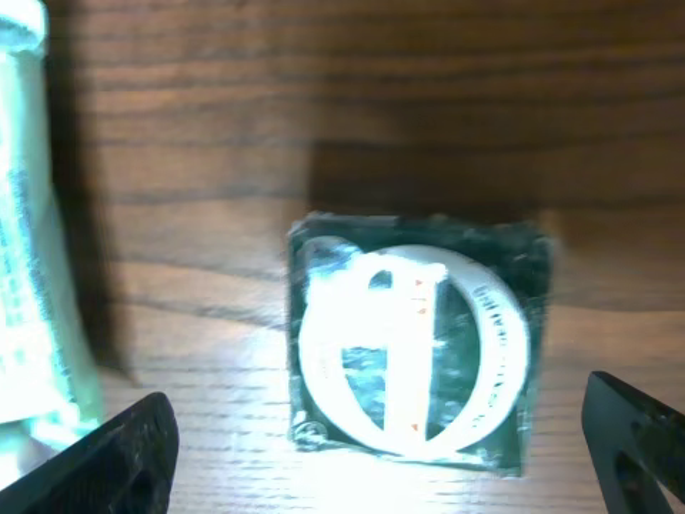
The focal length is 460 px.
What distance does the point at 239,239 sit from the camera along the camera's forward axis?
0.140m

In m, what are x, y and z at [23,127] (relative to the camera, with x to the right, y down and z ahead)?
(-0.079, -0.032, 0.118)

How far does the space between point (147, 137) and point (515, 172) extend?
105 mm

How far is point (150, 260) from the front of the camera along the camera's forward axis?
14.6cm

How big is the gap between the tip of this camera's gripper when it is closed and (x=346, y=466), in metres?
0.068

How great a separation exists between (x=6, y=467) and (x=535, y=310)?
0.514 ft

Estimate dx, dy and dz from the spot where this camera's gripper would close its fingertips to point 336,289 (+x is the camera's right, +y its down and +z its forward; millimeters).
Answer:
(-6, -27, 13)

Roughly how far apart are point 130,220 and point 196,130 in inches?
1.38

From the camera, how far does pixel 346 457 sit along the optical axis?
152 mm

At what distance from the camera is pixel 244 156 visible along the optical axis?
0.438ft

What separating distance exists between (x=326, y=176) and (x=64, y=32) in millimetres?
83

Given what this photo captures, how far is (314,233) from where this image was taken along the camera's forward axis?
109 millimetres

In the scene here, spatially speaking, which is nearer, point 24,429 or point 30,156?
point 30,156

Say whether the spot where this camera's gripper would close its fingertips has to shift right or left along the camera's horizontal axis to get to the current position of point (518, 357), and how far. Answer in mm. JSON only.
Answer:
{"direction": "right", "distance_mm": 36}

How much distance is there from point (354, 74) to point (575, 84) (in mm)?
58

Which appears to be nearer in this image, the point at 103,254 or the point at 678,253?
the point at 678,253

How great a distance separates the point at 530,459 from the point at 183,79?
6.05 inches

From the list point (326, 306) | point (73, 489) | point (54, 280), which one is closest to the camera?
point (73, 489)

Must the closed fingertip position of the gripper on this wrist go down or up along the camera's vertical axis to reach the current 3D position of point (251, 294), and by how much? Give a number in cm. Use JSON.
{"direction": "up", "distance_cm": 2.3}

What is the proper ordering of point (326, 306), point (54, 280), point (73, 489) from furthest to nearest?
point (54, 280) > point (326, 306) > point (73, 489)

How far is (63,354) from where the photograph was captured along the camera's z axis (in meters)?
0.131

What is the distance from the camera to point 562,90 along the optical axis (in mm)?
117

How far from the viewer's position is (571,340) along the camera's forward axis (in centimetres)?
13.2

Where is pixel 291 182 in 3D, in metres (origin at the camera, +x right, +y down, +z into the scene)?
(-0.014, -0.021, 0.133)

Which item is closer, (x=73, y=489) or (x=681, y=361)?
(x=73, y=489)

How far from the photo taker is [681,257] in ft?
0.399

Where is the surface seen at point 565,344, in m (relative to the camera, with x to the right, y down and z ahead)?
(0.066, 0.026, 0.132)
